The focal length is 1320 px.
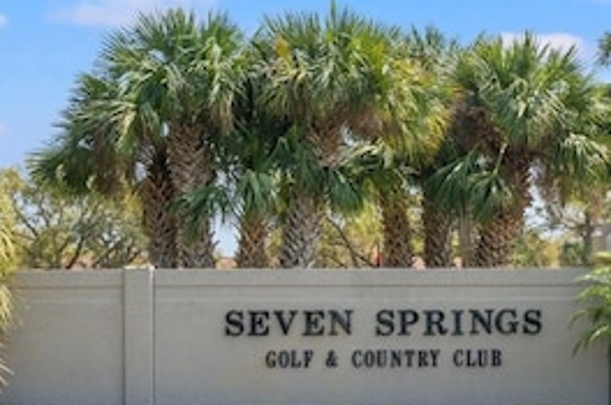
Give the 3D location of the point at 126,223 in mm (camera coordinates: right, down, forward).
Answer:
(-5630, 671, 41752)

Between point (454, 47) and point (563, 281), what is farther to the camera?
point (454, 47)

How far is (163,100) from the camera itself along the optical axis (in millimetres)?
20497

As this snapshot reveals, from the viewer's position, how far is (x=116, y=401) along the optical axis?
1647 cm

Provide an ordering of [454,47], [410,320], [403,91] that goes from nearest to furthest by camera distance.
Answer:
[410,320] < [403,91] < [454,47]

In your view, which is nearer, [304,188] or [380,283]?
[380,283]

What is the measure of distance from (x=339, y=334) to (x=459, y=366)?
5.15 feet

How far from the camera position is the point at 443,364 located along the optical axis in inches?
646

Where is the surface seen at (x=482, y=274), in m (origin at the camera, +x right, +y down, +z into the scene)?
(2.23, 0.90, 16.49)

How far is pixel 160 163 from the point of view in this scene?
22.1m

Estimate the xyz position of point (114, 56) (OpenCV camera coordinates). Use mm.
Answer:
(-3047, -2319, 21452)

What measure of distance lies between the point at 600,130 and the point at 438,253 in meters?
3.96

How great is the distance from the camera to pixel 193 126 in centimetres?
2110

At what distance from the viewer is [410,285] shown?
16519 millimetres

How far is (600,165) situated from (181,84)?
7.25 meters

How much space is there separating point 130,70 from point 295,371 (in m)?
6.78

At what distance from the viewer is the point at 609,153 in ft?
74.4

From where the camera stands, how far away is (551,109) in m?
21.9

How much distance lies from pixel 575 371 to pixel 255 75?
24.6 ft

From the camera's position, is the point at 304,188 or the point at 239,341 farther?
the point at 304,188

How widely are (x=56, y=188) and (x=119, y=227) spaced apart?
21.0 meters

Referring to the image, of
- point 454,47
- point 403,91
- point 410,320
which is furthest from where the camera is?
point 454,47

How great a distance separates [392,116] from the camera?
20.7 metres
